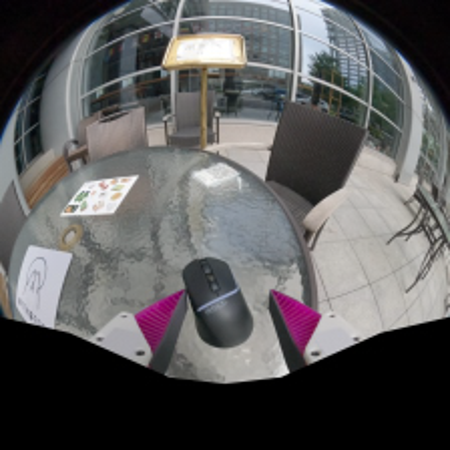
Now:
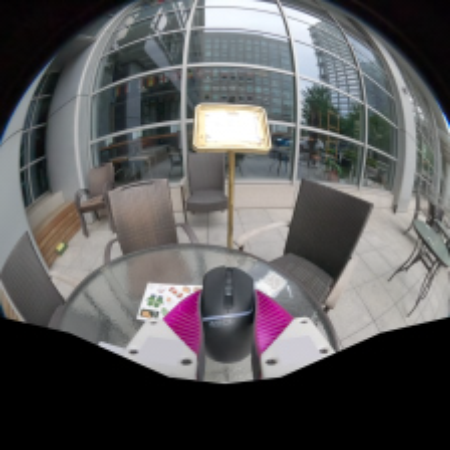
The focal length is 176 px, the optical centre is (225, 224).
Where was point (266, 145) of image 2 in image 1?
[240, 61]
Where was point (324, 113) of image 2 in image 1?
[327, 69]
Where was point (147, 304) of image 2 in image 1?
[74, 200]
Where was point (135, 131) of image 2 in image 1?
[126, 79]
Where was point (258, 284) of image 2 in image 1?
[198, 173]
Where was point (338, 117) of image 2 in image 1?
[341, 76]
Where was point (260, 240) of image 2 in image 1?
hidden
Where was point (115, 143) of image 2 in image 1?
[106, 94]
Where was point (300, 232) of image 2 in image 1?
[283, 155]
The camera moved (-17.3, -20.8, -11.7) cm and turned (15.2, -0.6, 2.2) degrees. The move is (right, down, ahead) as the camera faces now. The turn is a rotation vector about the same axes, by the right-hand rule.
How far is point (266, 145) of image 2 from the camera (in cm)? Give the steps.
Match in image 1: (240, 61)
Lens distortion: too large to triangulate
Estimated depth ≈ 90.9 cm
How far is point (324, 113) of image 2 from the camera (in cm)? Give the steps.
Match in image 1: (327, 69)
Lens distortion: too large to triangulate
Estimated depth ≈ 227.9 cm
